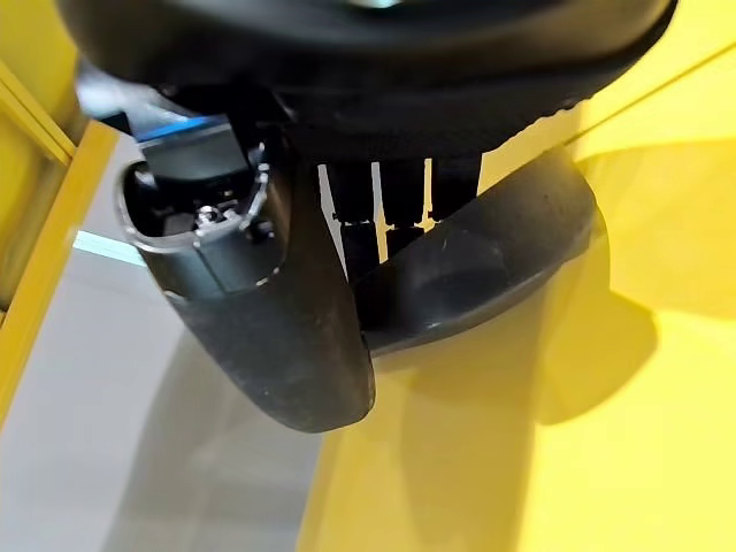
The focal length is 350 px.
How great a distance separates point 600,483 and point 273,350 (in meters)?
0.135

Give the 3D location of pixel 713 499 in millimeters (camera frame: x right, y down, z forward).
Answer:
(99, 62, 96)

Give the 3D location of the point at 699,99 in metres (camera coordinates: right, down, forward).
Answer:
(0.130, -0.072, 0.134)

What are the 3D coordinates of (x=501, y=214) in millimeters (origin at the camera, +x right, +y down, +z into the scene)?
(41, -21, 105)

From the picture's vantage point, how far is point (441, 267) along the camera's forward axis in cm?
10.4

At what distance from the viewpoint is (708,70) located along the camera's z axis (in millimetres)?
133

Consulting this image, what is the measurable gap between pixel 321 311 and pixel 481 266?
2.26 inches

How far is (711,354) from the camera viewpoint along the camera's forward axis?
108 millimetres

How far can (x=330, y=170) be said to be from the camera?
0.400 feet

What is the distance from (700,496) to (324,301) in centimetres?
12.6

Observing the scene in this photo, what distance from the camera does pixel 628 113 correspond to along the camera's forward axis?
0.533ft

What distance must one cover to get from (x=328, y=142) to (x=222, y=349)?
4.1 centimetres

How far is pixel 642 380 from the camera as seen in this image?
0.125 m

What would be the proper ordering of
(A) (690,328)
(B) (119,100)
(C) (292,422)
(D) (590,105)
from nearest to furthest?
(B) (119,100) → (C) (292,422) → (A) (690,328) → (D) (590,105)

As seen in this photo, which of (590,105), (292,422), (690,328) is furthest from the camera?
(590,105)

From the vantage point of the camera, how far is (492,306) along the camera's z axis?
0.333ft

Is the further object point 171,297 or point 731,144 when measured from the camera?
point 731,144

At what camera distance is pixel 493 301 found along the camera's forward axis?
3.97 inches

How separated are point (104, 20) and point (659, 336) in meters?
0.166

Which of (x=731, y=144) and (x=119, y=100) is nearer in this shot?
(x=119, y=100)

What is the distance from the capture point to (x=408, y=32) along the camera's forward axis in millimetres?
39

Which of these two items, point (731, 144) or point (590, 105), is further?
point (590, 105)
